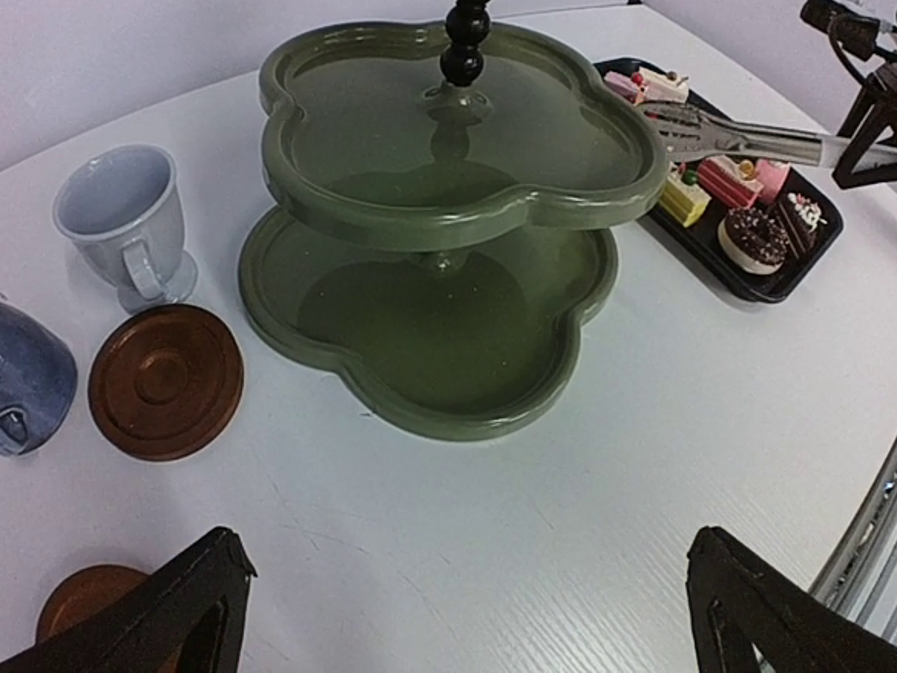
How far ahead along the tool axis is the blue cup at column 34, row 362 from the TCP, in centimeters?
13.8

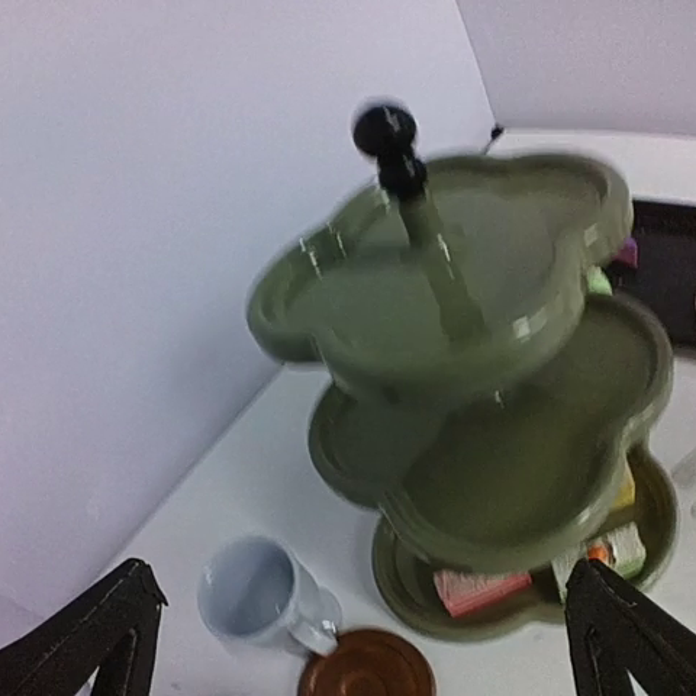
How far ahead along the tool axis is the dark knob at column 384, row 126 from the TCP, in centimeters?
16.0

